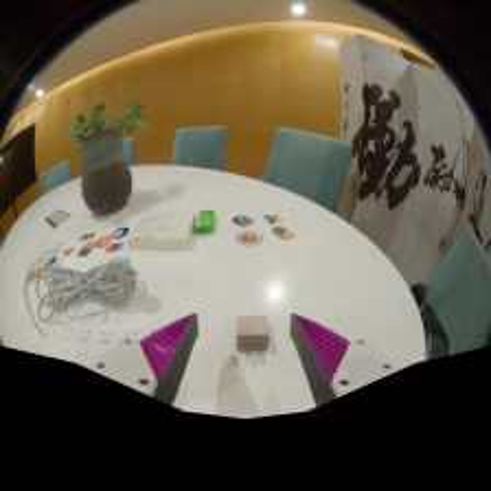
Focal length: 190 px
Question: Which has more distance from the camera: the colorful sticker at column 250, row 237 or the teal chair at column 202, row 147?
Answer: The teal chair

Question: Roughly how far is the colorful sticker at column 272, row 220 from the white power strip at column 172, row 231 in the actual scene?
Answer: ~25.5 centimeters

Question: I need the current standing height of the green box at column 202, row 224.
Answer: ~2.3 centimeters

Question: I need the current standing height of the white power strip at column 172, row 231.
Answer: ~2.9 centimeters

